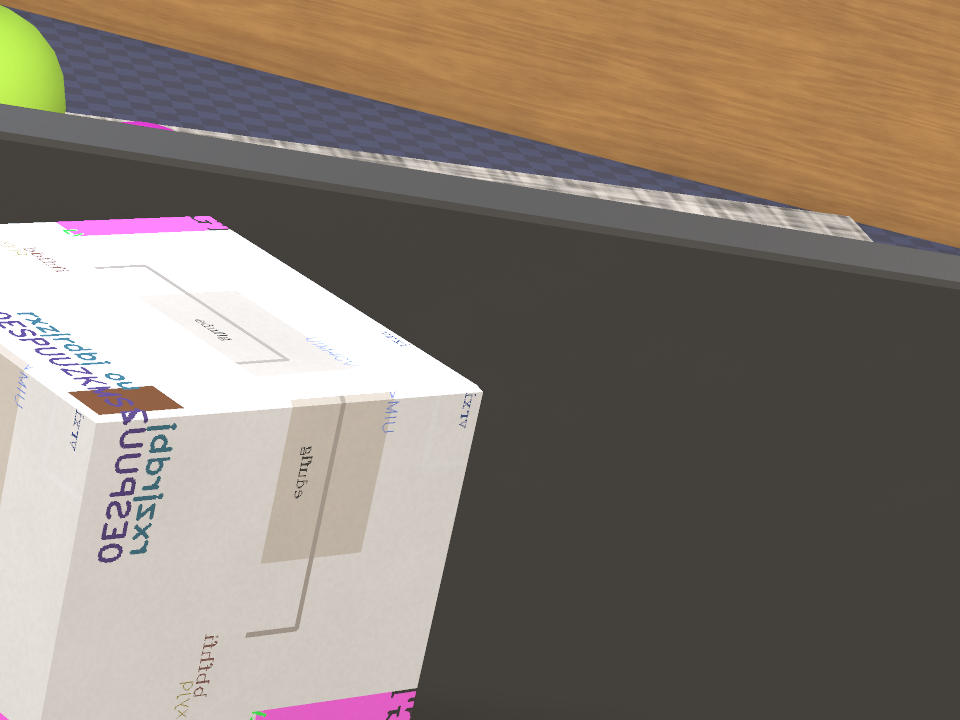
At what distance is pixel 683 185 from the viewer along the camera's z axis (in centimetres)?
376.6

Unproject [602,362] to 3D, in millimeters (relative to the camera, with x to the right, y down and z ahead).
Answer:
(23, 0, 712)

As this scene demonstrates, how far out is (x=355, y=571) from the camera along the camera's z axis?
538 mm

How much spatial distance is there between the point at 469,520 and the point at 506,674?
0.199 feet

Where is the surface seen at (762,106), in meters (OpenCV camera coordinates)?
(0.282, -0.253, 3.754)

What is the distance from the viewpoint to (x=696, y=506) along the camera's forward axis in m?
0.753

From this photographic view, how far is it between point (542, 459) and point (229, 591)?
221 millimetres

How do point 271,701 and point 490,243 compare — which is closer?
point 271,701

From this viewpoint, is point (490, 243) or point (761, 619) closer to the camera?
point (490, 243)

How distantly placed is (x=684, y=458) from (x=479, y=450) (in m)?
0.040

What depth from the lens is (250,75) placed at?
12.513ft

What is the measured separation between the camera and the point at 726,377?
0.716 meters

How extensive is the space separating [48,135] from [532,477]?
0.445 feet

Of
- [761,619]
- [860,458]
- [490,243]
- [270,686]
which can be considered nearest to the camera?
[270,686]

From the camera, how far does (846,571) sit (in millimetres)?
772

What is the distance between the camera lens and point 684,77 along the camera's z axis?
376.0cm

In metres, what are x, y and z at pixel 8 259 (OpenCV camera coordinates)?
(-0.069, -0.015, 0.548)

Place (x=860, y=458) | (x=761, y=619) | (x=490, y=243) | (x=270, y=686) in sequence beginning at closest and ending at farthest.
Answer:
(x=270, y=686), (x=490, y=243), (x=860, y=458), (x=761, y=619)

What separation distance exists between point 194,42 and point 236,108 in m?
0.177

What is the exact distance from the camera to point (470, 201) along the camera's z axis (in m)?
0.675

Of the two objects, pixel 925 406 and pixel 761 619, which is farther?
pixel 761 619

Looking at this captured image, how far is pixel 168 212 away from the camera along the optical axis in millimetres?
675
